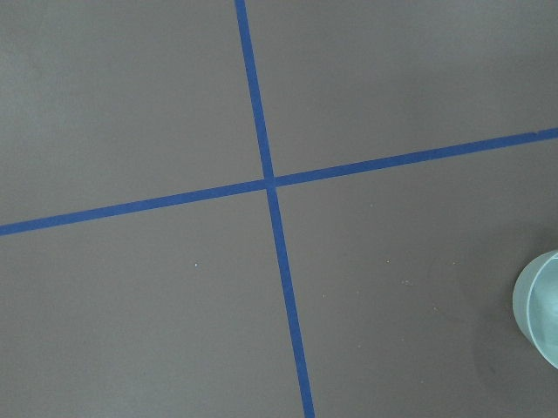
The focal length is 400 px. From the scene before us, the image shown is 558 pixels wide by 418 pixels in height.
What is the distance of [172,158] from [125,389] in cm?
23.8

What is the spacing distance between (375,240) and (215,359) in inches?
7.83

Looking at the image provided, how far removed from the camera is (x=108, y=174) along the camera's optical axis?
40.9 cm

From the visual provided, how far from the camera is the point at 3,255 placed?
410 mm

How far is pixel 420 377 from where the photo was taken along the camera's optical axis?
402 mm

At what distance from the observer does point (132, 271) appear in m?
0.408

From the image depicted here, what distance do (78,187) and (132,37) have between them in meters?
0.162

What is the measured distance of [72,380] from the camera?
40.7 centimetres

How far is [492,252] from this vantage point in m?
0.403

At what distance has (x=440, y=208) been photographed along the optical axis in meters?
0.404

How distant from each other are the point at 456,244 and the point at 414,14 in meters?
0.235

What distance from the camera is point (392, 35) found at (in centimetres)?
40.6

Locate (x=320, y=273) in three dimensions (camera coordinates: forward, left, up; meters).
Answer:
(0.405, -0.041, -0.063)

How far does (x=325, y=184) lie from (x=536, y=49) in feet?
0.825

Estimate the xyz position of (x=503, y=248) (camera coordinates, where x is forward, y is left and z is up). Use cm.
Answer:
(40.3, -22.4, -3.8)

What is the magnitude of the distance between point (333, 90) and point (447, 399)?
12.95 inches

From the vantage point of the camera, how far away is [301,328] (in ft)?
1.327

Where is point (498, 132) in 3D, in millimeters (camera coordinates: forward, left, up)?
(403, -219, 78)
